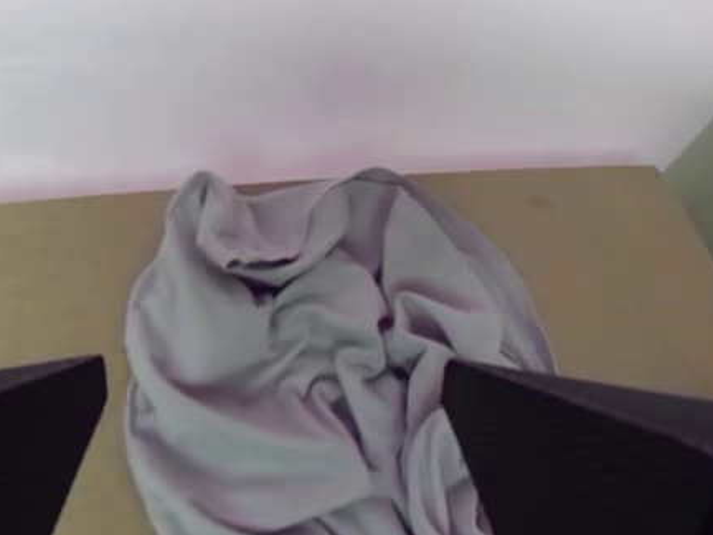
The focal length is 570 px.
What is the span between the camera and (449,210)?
46.2 centimetres

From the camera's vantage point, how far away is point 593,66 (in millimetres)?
494

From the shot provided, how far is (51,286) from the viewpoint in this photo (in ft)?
0.951

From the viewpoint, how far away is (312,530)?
0.281 meters

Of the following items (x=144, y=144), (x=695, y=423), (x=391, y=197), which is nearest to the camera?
(x=695, y=423)

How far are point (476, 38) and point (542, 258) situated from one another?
0.653 ft

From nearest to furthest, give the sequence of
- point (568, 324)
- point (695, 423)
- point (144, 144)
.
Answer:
1. point (695, 423)
2. point (144, 144)
3. point (568, 324)

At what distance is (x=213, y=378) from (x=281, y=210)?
0.379ft

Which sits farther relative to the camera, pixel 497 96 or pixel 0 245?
pixel 497 96

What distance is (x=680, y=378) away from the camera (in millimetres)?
495

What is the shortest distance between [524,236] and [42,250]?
38.3 centimetres

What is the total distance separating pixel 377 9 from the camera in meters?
0.327

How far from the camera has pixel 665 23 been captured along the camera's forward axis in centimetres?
49.0

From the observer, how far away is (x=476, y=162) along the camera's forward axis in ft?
1.718

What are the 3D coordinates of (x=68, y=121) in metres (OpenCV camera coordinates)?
(-0.164, -0.083, 0.290)

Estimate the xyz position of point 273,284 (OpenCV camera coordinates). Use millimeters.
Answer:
(-47, 10, 322)

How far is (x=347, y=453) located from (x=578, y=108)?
424mm

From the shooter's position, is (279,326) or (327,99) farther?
(327,99)

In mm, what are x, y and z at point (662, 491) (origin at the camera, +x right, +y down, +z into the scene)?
(35, 25, 53)

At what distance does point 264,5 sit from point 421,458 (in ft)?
0.906

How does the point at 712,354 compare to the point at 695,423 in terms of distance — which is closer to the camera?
the point at 695,423

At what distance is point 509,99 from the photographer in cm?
47.7

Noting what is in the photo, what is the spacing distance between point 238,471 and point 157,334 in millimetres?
86
